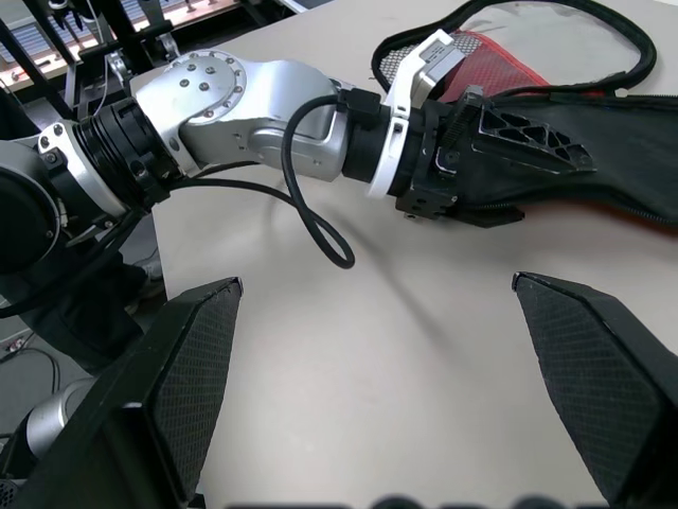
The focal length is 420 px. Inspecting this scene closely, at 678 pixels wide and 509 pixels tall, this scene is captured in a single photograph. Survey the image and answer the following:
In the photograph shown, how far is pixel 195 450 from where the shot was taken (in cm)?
7.2

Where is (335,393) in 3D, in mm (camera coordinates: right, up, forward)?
(-1, -86, 257)

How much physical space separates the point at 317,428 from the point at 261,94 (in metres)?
0.199

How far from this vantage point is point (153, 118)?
0.241 meters

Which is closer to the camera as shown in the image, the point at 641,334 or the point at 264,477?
the point at 641,334

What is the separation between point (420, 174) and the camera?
24.9cm

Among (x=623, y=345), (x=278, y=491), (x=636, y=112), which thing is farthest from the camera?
(x=636, y=112)

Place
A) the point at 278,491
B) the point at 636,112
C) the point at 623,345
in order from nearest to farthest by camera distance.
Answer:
the point at 623,345 → the point at 278,491 → the point at 636,112

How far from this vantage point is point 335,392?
0.257 meters

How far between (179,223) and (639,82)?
43.6cm

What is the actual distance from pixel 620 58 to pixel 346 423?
43.0cm

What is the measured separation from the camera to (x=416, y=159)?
0.248m

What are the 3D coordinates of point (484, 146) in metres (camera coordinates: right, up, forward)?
(0.082, 0.060, 0.231)

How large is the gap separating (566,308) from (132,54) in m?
1.242

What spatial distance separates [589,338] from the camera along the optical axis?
7.4 centimetres

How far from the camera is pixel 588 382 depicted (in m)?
0.074

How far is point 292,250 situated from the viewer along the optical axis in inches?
12.98

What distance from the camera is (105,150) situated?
0.244 metres

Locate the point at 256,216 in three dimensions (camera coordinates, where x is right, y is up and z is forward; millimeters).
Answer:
(-70, 33, 362)

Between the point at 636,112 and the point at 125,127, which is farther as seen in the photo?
the point at 636,112

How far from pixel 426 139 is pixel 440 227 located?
0.086 metres

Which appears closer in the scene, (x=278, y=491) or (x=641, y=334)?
(x=641, y=334)

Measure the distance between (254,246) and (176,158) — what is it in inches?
4.25
